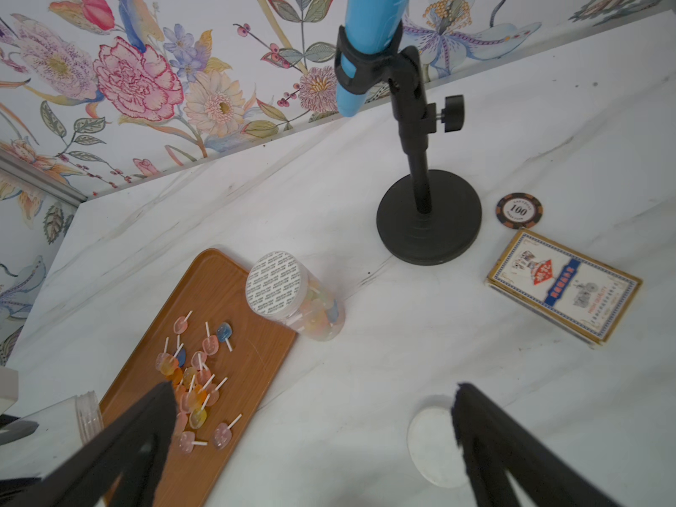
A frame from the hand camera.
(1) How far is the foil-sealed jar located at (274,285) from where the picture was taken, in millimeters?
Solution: Its depth is about 233 millimeters.
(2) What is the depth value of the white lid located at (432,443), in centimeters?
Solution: Roughly 25.4 centimeters.
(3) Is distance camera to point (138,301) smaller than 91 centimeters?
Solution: Yes
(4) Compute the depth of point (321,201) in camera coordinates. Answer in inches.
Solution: About 15.9 inches from the camera.
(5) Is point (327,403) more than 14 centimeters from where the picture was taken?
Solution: Yes
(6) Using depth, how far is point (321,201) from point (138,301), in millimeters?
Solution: That's roughly 354 millimeters.
